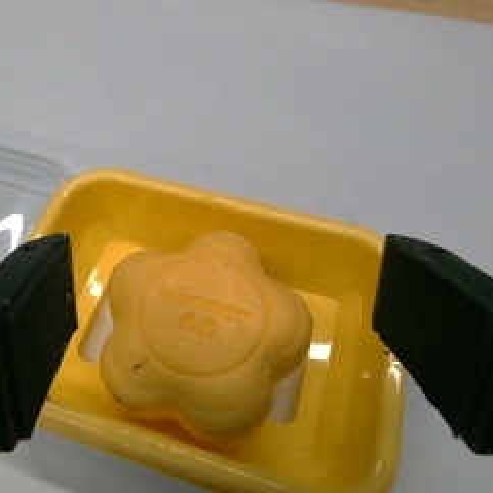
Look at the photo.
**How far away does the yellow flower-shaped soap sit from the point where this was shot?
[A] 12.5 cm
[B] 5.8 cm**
[A]

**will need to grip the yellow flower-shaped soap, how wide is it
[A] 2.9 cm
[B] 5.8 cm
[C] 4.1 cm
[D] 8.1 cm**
[B]

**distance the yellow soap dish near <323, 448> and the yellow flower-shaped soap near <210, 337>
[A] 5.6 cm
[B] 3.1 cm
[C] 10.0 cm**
[A]

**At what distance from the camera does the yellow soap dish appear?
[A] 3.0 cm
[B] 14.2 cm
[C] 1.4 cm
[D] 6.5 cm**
[B]

